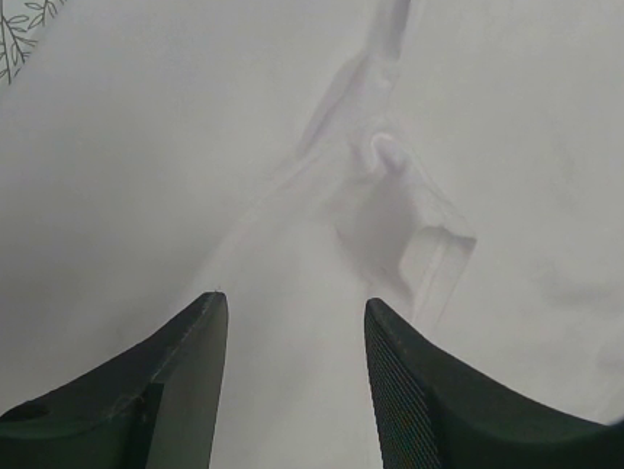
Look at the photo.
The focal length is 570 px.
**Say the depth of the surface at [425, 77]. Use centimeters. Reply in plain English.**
The distance between the lens and the surface at [425, 77] is 23.2 centimeters.

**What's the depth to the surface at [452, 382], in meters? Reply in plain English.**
The surface at [452, 382] sits 0.090 meters from the camera.

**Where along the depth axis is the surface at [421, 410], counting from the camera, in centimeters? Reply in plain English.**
The depth of the surface at [421, 410] is 8.0 centimeters.

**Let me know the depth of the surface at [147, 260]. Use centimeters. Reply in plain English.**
From where the picture was taken, the surface at [147, 260] is about 20.5 centimeters away.

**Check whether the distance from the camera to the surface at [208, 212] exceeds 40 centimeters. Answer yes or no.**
No.

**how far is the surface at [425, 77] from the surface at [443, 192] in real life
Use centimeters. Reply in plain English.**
Measured point to point, the surface at [443, 192] and the surface at [425, 77] are 4.9 centimeters apart.

